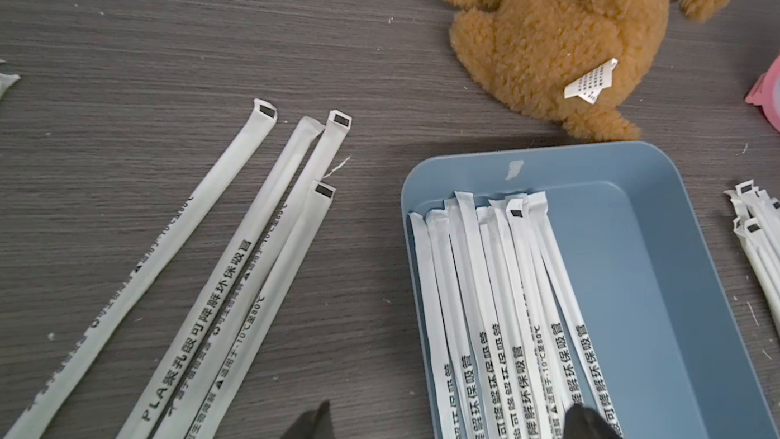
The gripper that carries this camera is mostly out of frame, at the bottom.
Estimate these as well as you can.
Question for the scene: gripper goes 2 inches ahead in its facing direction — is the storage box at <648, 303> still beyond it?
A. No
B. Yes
B
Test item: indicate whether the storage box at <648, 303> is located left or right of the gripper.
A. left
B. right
B
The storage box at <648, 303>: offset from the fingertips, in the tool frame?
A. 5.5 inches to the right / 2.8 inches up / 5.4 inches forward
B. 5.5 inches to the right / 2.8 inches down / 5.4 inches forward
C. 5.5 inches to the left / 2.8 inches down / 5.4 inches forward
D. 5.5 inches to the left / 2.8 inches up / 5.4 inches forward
B
